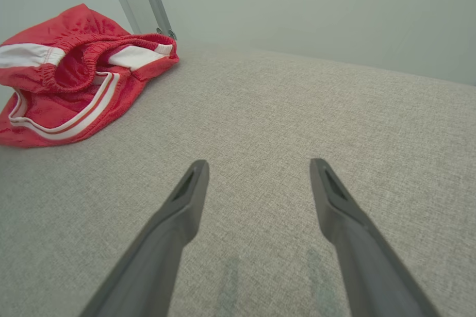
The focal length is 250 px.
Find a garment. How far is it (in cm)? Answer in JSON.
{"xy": [69, 80], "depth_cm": 29.4}
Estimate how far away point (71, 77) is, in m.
0.295
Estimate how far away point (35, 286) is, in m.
0.173
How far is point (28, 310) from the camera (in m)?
0.163
